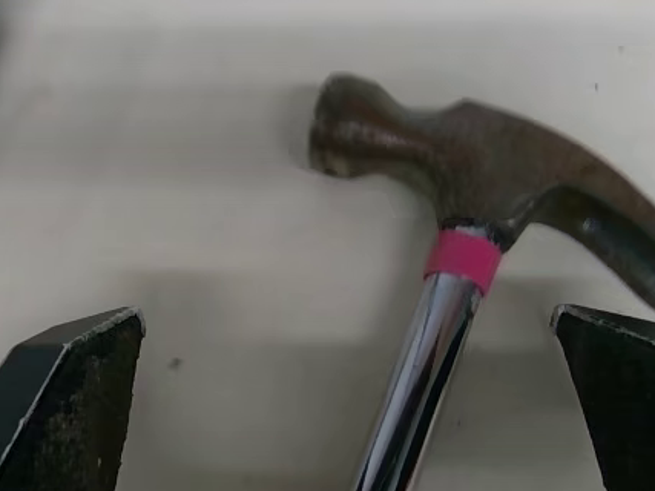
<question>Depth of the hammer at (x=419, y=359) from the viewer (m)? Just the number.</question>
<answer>0.103</answer>
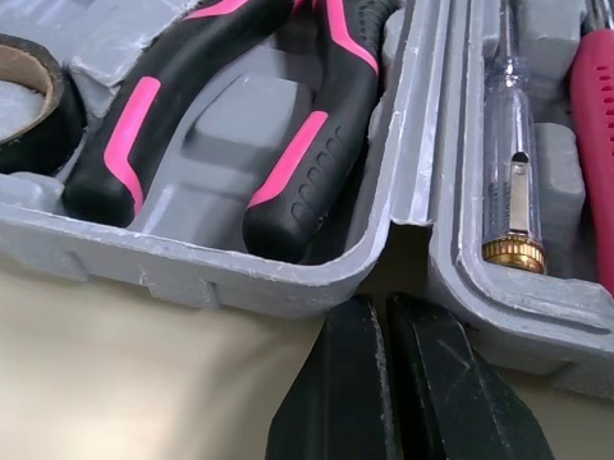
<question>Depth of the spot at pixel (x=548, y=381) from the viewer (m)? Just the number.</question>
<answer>0.088</answer>
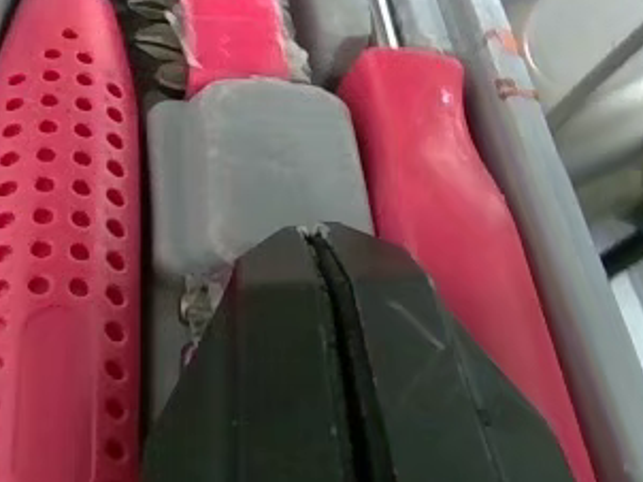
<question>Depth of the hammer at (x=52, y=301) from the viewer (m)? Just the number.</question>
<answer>0.097</answer>
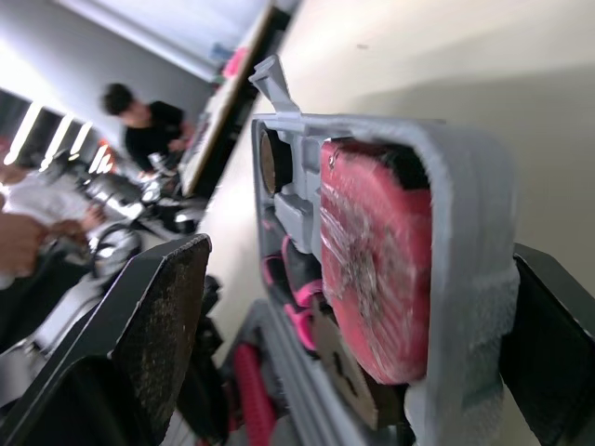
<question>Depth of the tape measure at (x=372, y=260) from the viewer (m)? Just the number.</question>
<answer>0.077</answer>
